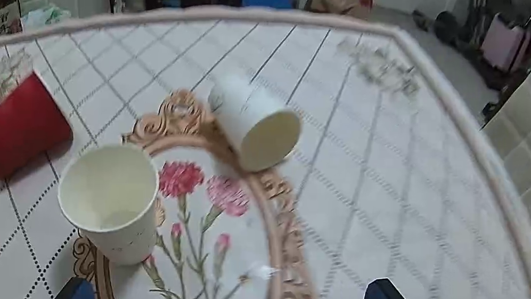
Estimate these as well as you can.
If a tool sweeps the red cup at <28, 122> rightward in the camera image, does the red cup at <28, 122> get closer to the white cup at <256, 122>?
Yes
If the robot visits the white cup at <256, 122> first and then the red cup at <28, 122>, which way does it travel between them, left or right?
Left
